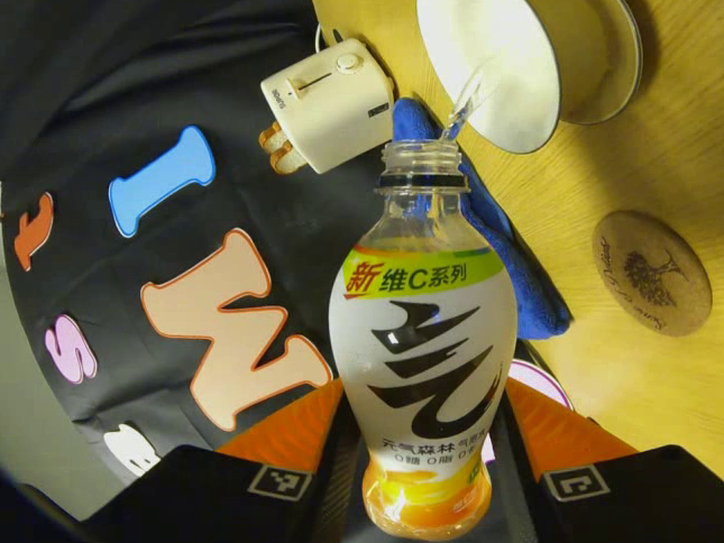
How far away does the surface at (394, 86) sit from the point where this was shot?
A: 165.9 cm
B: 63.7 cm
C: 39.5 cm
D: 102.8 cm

C: 39.5 cm

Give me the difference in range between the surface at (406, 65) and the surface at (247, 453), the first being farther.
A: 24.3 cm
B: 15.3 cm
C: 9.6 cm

A: 24.3 cm

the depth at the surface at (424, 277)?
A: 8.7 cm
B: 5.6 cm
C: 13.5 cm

A: 8.7 cm

